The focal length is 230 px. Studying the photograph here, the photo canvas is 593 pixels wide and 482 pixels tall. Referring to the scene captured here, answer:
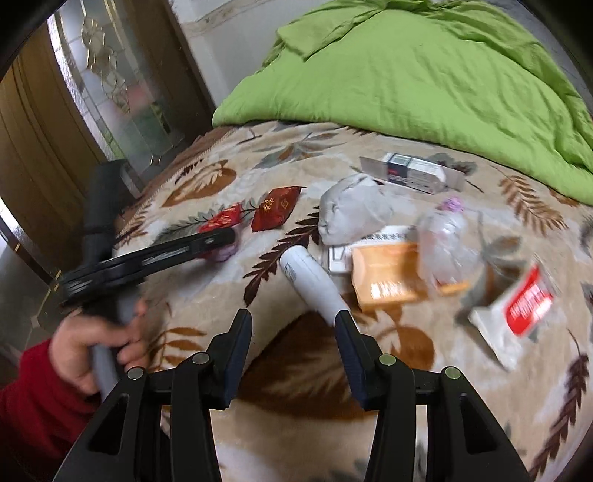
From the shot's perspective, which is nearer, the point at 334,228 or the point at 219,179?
the point at 334,228

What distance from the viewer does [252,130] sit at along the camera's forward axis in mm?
512

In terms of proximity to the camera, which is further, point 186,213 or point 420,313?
point 186,213

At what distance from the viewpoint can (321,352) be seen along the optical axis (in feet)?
0.555

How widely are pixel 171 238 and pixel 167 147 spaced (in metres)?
0.749

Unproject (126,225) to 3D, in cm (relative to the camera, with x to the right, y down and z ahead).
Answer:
(-36.2, -6.8, 39.8)

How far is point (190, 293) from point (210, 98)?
106.9 cm

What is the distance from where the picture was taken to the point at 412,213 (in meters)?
0.241

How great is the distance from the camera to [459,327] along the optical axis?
150 millimetres

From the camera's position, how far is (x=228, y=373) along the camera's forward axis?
0.075 meters

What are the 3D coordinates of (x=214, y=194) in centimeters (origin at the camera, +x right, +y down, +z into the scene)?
(-13.4, -10.5, 36.4)

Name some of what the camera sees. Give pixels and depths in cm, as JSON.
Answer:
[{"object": "white tube", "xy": [311, 282], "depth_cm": 18.8}]

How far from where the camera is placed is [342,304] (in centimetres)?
17.8

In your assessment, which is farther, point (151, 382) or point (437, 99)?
point (437, 99)

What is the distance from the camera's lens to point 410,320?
16.9 cm

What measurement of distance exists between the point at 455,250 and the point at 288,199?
195mm

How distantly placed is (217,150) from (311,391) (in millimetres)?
525

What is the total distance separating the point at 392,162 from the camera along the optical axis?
25.7 centimetres
